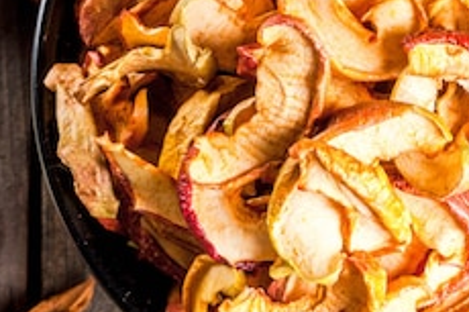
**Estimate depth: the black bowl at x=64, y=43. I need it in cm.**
45.2 cm.

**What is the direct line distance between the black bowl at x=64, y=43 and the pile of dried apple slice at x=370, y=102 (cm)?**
7.8 cm.

